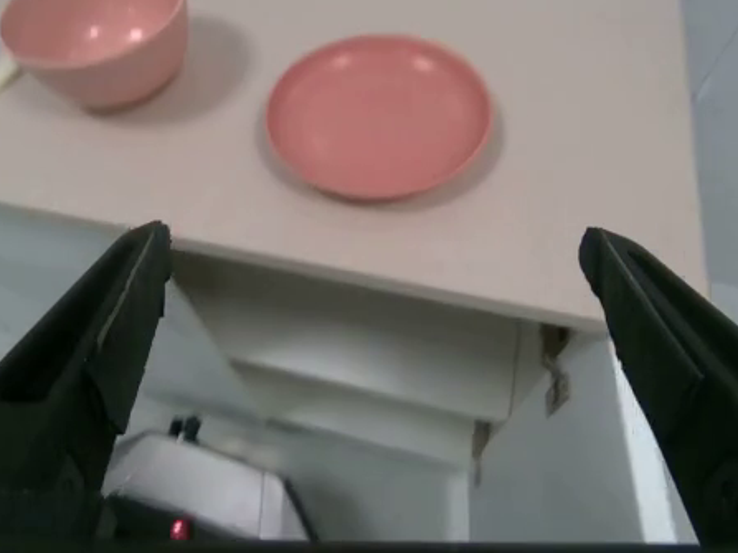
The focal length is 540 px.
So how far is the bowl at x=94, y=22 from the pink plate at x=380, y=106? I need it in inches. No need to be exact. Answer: About 11 in apart.
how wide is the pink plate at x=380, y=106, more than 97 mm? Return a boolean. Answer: true
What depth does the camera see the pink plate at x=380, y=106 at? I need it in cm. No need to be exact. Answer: Roughly 46 cm from the viewpoint.
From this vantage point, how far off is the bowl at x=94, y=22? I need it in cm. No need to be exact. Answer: Its depth is about 48 cm.
